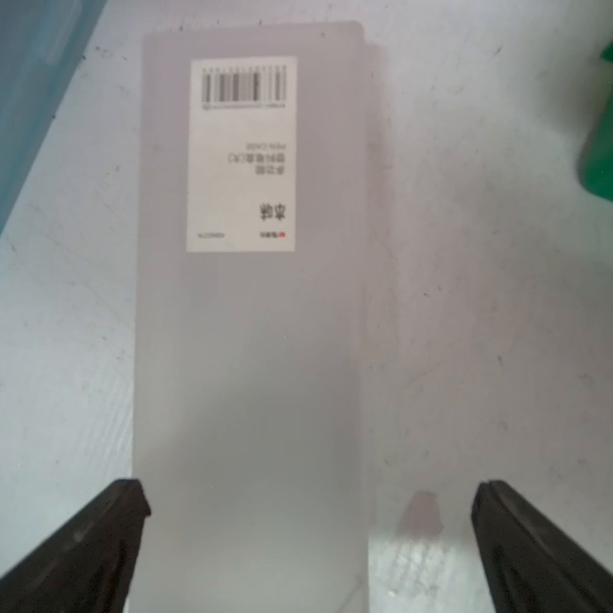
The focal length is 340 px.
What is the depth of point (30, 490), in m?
0.123
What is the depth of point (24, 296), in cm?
12.6
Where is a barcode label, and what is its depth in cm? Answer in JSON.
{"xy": [235, 88], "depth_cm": 11.1}
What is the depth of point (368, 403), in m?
0.121
